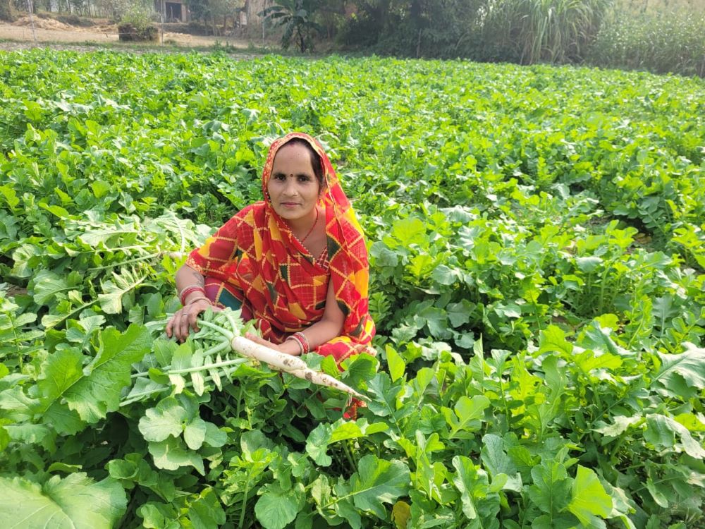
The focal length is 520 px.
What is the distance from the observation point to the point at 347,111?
7.37 m

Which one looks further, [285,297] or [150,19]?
[150,19]

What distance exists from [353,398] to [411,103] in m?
7.61

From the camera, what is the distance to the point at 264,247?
240 centimetres

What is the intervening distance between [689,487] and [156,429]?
5.79 feet

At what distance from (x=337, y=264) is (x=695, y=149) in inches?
239

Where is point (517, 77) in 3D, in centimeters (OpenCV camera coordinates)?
(409, -464, 1300)

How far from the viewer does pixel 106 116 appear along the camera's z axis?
628cm

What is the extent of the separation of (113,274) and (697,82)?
54.2ft

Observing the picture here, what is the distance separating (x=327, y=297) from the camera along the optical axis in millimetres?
2361

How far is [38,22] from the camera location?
3519 centimetres

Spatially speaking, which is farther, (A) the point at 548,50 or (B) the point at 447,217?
(A) the point at 548,50

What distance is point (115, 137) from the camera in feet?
16.2

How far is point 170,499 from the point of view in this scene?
1505 mm

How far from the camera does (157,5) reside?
46.6 meters

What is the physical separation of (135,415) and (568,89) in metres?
11.8

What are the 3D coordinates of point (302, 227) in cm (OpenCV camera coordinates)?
(-22, -17, 234)

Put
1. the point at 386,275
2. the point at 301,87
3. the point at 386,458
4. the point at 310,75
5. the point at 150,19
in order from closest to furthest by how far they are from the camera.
the point at 386,458
the point at 386,275
the point at 301,87
the point at 310,75
the point at 150,19

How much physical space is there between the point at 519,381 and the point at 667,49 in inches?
931

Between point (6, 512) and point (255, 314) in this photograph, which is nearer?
point (6, 512)

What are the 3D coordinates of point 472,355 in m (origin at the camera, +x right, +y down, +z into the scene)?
(0.67, 0.51, 2.92)

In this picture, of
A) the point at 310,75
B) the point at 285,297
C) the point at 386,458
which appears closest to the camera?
the point at 386,458

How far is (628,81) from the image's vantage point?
12859 millimetres
